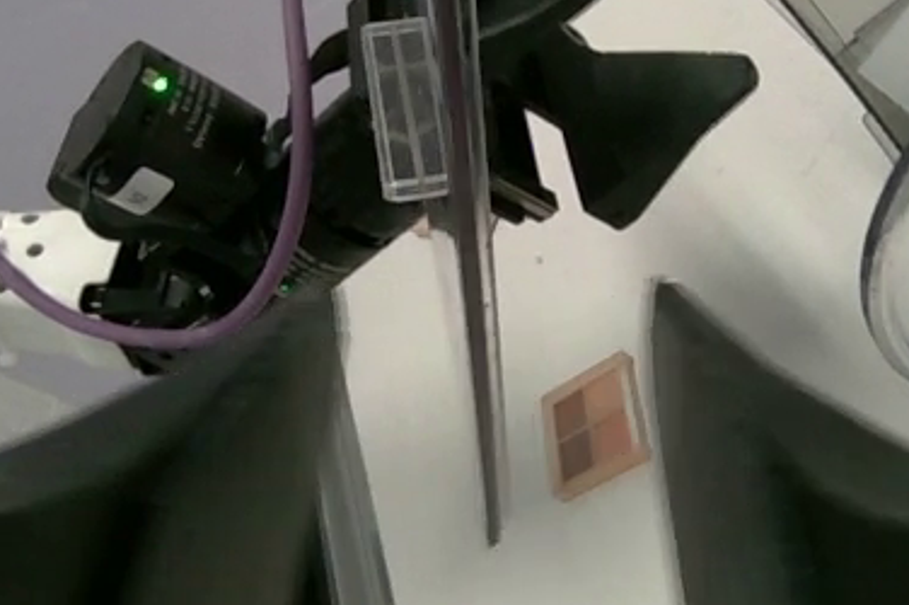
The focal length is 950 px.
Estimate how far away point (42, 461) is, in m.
0.078
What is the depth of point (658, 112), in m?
0.322
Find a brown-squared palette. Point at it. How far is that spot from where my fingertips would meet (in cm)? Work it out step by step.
Where the fingertips would meet: pixel (494, 301), depth ≈ 14.9 cm
Brown-squared palette: pixel (595, 436), depth ≈ 55.4 cm
Ahead = object depth − fingertip depth = 55.4 − 14.9 = 40.5 cm
Right of the fingertips ≈ 4.2 cm
Down from the fingertips ≈ 12.4 cm
Total distance = √(ahead² + right² + down²) = √(40.5² + 4.2² + 12.4²) = 42.6 cm
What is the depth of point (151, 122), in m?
0.319
